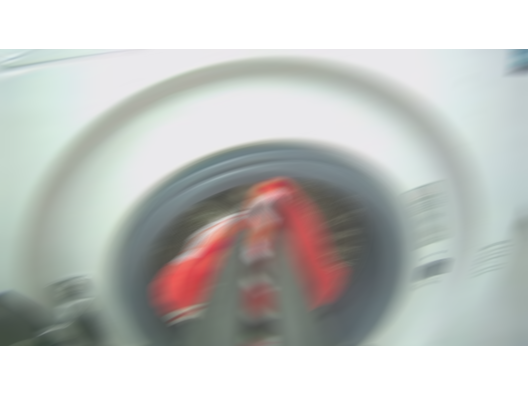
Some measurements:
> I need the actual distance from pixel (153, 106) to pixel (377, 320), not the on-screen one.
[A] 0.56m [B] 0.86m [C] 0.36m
[C] 0.36m
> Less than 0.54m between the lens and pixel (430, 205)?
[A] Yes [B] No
[A] Yes
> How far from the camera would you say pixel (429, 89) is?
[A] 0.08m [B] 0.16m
[B] 0.16m
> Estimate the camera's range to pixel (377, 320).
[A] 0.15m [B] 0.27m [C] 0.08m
[B] 0.27m
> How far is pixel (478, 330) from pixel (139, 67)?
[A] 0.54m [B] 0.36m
[A] 0.54m
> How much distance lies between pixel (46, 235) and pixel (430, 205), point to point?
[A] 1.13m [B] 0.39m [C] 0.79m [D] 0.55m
[B] 0.39m
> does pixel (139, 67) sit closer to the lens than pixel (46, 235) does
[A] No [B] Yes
[B] Yes
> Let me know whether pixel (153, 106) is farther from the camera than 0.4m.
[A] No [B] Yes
[A] No
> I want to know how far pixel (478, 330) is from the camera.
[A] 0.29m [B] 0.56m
[A] 0.29m
